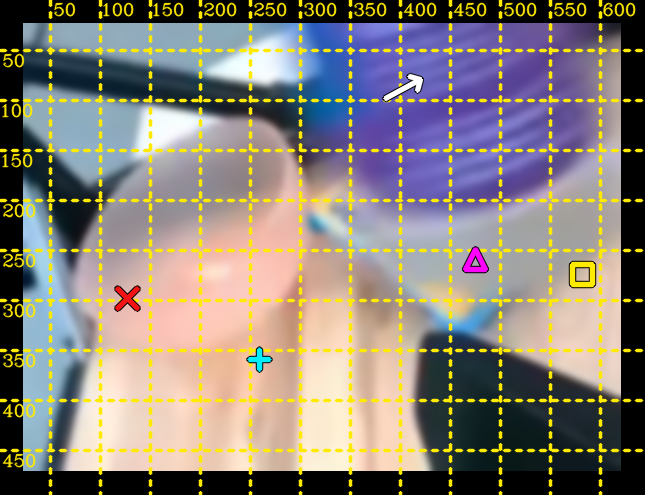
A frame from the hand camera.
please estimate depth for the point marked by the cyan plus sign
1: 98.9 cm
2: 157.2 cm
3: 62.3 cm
3
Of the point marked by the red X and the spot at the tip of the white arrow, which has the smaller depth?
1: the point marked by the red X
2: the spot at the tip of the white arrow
2
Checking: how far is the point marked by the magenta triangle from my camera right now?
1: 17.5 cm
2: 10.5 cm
1
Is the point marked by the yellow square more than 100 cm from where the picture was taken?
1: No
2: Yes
1
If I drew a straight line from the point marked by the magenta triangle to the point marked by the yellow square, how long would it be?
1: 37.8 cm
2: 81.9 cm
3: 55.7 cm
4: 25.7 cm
1
